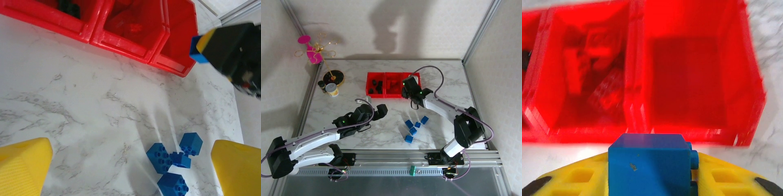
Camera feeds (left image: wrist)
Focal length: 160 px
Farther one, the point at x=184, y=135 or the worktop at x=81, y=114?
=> the point at x=184, y=135
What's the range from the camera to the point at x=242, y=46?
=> 178mm
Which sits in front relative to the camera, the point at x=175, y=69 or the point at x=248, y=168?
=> the point at x=248, y=168
